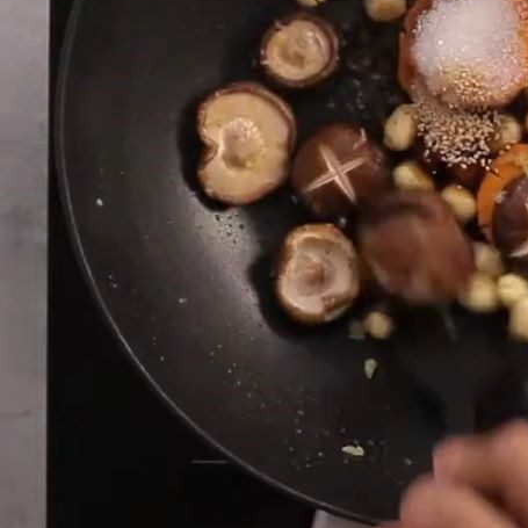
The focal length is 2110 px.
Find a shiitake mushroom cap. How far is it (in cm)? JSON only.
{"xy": [244, 143], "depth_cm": 79.6}
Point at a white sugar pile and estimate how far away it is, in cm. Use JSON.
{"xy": [469, 44], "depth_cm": 78.7}
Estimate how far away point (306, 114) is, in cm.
81.6
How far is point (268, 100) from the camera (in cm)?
80.3
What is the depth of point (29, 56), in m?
0.828
